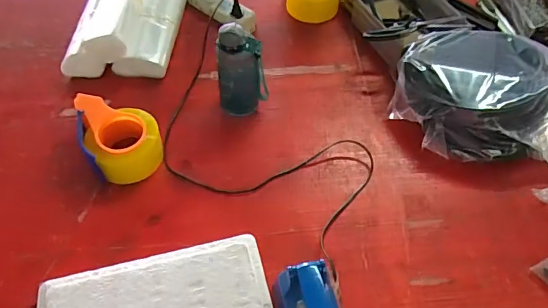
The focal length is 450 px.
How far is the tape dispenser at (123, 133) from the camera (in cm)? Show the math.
Opposite edges: (77, 93), (152, 173)
True size: about 18.5 cm
Size in pixels = sqrt((152 - 77)^2 + (173 - 93)^2) = 110 px
Distance = focal length * true size / size in pixels = 450 * 18.5 / 110 = 75.7 cm
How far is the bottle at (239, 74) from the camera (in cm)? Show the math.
Opposite edges: (234, 22), (242, 115)
True size: about 16.1 cm
Size in pixels = sqrt((242 - 234)^2 + (115 - 22)^2) = 93 px
Distance = focal length * true size / size in pixels = 450 * 16.1 / 93 = 77.9 cm
